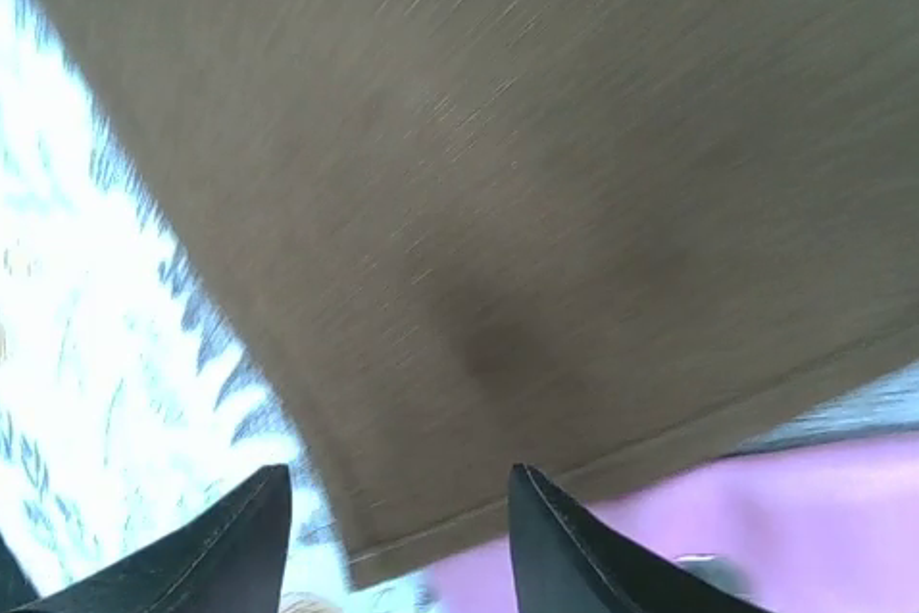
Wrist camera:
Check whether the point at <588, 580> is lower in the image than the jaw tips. Yes.
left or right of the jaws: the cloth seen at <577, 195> Going by the photo, right.
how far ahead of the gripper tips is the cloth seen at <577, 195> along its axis Approximately 7 centimetres.
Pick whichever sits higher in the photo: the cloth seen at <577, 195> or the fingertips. The cloth seen at <577, 195> is higher in the photo.
